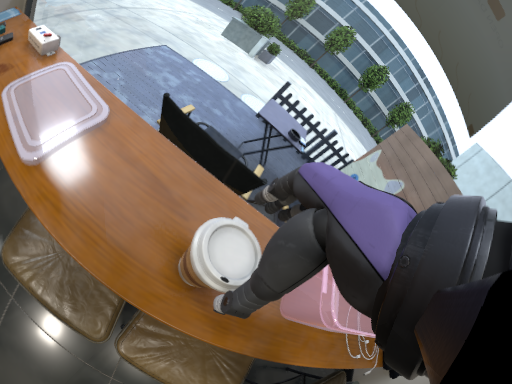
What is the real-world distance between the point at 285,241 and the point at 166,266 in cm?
24.5

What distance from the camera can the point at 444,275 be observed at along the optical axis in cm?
2.5

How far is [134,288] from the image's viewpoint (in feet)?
0.69

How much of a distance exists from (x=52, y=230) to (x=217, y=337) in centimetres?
29.6

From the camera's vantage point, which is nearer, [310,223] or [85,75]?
[310,223]

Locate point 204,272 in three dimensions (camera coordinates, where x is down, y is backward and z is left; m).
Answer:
(0.081, -0.178, 0.052)

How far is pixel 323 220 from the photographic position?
0.258 feet

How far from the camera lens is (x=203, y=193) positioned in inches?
14.49

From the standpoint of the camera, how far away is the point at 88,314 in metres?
0.29

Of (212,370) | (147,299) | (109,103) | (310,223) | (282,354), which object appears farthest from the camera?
(212,370)

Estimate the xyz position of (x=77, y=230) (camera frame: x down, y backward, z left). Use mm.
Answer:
(55, -188, 254)

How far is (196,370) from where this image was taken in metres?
0.38

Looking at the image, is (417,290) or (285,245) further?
(285,245)

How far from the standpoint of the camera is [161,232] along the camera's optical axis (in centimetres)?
27.8

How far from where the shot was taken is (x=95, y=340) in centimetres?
26.7

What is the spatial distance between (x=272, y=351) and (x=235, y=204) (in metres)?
0.31

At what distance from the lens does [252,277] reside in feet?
0.33

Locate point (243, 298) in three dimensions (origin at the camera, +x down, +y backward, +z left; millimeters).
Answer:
(62, -101, 7)

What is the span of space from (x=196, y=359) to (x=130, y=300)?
40.0 centimetres

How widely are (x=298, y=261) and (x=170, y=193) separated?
0.976 feet

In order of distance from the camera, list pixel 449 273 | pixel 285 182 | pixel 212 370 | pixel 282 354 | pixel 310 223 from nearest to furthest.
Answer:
pixel 449 273
pixel 310 223
pixel 285 182
pixel 282 354
pixel 212 370

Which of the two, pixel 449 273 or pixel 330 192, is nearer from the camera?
pixel 449 273

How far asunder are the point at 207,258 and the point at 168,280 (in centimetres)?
12.5
